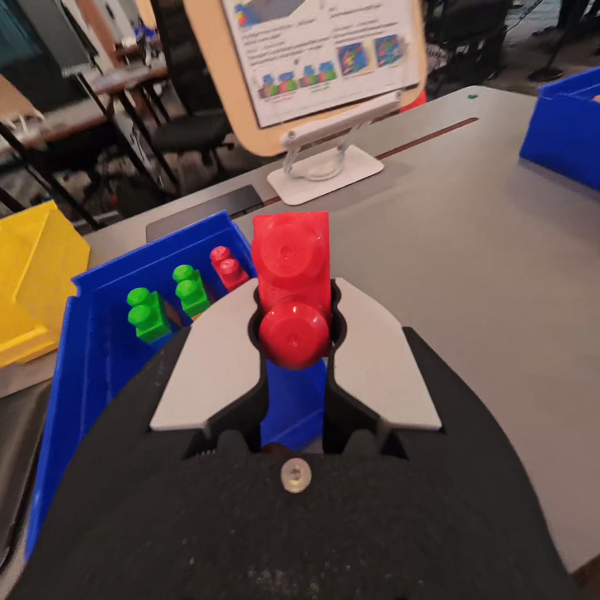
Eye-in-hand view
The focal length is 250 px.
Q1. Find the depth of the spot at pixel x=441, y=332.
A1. Its depth is about 11.6 in.

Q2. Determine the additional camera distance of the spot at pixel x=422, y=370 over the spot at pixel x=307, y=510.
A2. Close to 1.2 in.

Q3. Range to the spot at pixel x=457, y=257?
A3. Roughly 13.9 in.

